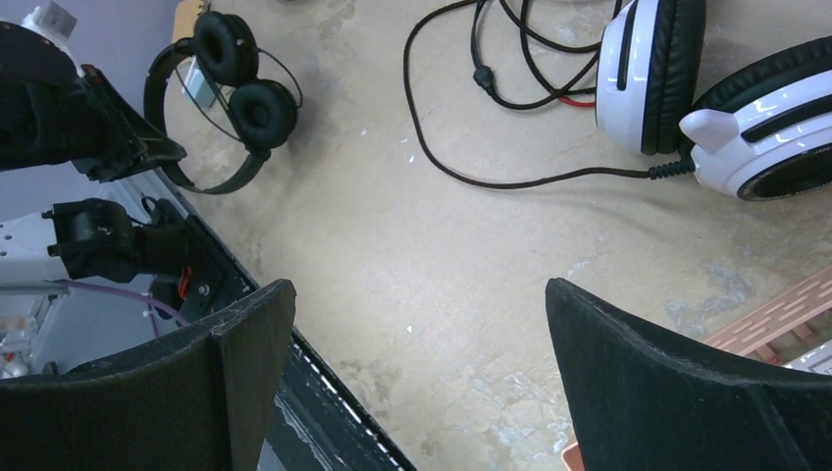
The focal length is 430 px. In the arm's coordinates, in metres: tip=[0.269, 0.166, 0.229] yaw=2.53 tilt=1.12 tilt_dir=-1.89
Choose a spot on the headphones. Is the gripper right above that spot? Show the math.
Headphones: pixel (753, 132)
Where the gripper would land: (563, 295)
Gap right in the image ≈ 0.117 m
Gap up in the image ≈ 0.079 m
Image right, in the arm's axes = (cos(yaw), sin(yaw)) = (cos(2.53), sin(2.53)) = (-0.819, 0.574)
Image up, in the arm's axes = (-sin(yaw), cos(yaw)) = (-0.574, -0.819)
Move = gap right × image right + gap up × image up = 0.117 × (-0.819, 0.574) + 0.079 × (-0.574, -0.819) = (-0.141, 0.002) m
Target = tip + move = (0.269, 0.166) + (-0.141, 0.002) = (0.128, 0.168) m
Length of the move = √((-0.141)² + 0.002²) = 0.141 m
Lined up (within 0.02 m)? 0.141 ≥ 0.02, so no
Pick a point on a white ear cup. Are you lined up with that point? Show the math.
White ear cup: pixel (619, 103)
Where the gripper would land: (563, 295)
Gap right in the image ≈ 0.058 m
Gap up in the image ≈ 0.111 m
Image right, in the arm's axes = (cos(yaw), sin(yaw)) = (cos(2.53), sin(2.53)) = (-0.819, 0.574)
Image up, in the arm's axes = (-sin(yaw), cos(yaw)) = (-0.574, -0.819)
Move = gap right × image right + gap up × image up = 0.058 × (-0.819, 0.574) + 0.111 × (-0.574, -0.819) = (-0.111, -0.058) m
Target = tip + move = (0.269, 0.166) + (-0.111, -0.058) = (0.158, 0.108) m
Length of the move = √((-0.111)² + (-0.058)²) = 0.125 m
Lined up (within 0.02 m)? 0.125 ≥ 0.02, so no
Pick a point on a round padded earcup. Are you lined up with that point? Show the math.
Round padded earcup: pixel (659, 112)
Where the gripper would land: (563, 295)
Gap right in the image ≈ 0.078 m
Gap up in the image ≈ 0.101 m
Image right, in the arm's axes = (cos(yaw), sin(yaw)) = (cos(2.53), sin(2.53)) = (-0.819, 0.574)
Image up, in the arm's axes = (-sin(yaw), cos(yaw)) = (-0.574, -0.819)
Move = gap right × image right + gap up × image up = 0.078 × (-0.819, 0.574) + 0.101 × (-0.574, -0.819) = (-0.122, -0.038) m
Target = tip + move = (0.269, 0.166) + (-0.122, -0.038) = (0.147, 0.128) m
Length of the move = √((-0.122)² + (-0.038)²) = 0.128 m
Lined up (within 0.02 m)? 0.128 ≥ 0.02, so no
